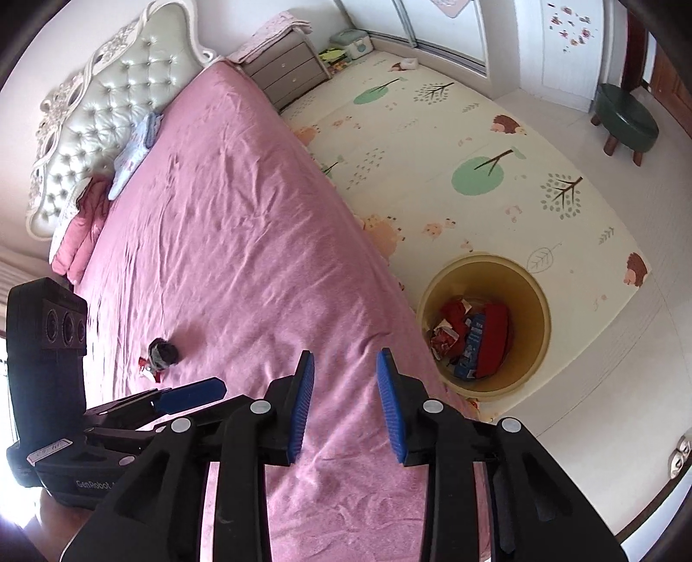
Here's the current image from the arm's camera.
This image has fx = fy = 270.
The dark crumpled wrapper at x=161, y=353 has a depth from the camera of 377 mm.
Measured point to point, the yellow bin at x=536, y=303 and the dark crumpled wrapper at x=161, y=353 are 724 mm apart.
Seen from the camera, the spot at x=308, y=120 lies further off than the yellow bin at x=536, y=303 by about 799 mm.
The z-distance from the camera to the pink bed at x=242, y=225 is 421 mm.
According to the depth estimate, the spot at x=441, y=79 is 977 mm from the camera.
